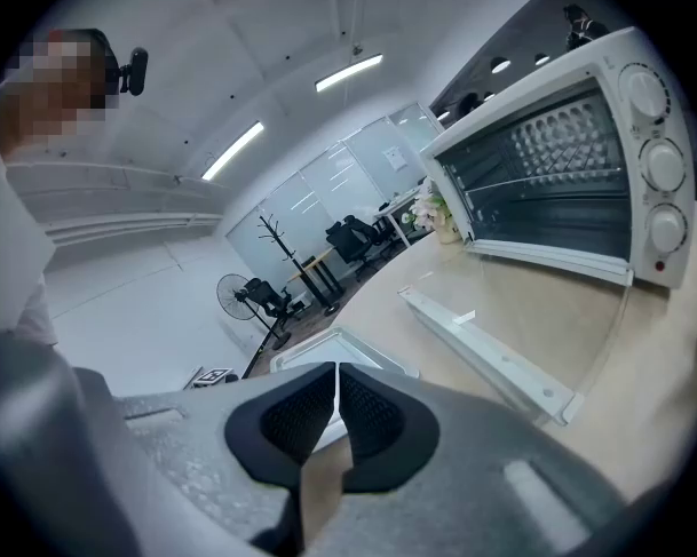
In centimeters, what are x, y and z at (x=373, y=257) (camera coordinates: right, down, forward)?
(49.7, -40.7, 338.7)

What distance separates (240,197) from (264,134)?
59.37 inches

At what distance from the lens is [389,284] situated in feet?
1.761

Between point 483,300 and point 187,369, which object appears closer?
point 483,300

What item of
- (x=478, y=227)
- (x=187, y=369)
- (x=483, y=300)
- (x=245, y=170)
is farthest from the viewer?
(x=245, y=170)

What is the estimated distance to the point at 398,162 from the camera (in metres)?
3.292

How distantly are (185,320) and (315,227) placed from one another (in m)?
2.970

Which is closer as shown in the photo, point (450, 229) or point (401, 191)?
point (450, 229)

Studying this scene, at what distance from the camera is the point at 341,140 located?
123.58 inches

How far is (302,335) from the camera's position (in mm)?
2583

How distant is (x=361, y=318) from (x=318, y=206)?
11.493 ft

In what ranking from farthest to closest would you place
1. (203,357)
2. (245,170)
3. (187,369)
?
(245,170), (203,357), (187,369)

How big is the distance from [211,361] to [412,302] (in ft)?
9.951

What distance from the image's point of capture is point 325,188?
11.168ft

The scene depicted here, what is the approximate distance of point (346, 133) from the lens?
121.96 inches

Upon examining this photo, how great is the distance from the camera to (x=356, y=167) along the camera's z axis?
3.313 m

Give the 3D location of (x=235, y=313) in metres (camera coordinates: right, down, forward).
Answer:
(-2.029, 0.641, 2.719)

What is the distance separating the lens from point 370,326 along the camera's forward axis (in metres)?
0.409

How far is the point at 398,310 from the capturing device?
0.393 metres

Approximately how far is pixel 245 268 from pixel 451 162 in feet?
14.832

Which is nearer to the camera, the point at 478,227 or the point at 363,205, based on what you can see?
the point at 478,227

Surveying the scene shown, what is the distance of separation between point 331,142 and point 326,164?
51.3cm

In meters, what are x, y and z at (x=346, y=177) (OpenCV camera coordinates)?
(-0.029, -2.129, 3.365)
